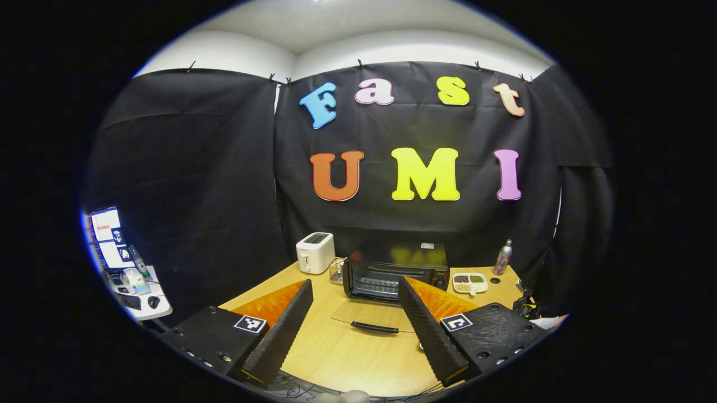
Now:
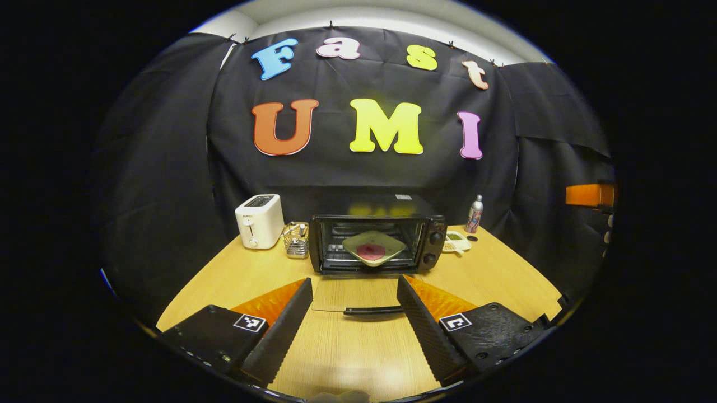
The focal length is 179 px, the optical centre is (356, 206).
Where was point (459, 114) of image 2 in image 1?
[496, 153]
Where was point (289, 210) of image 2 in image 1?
[341, 245]
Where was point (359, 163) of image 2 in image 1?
[401, 209]
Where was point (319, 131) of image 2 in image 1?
[365, 180]
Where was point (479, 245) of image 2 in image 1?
[497, 288]
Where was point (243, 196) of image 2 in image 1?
[305, 231]
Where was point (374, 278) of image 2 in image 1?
[390, 306]
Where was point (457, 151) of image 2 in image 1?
[495, 194]
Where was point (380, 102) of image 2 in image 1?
[418, 149]
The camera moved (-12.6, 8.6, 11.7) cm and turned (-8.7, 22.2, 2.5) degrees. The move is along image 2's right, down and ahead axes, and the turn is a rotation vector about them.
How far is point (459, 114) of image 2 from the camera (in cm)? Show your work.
Match in image 1: (496, 153)
Lens distortion: too large to triangulate
Depth by eye: about 65.0 cm
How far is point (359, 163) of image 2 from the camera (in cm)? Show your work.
Match in image 1: (401, 209)
Lens distortion: too large to triangulate
Depth by eye: about 69.8 cm
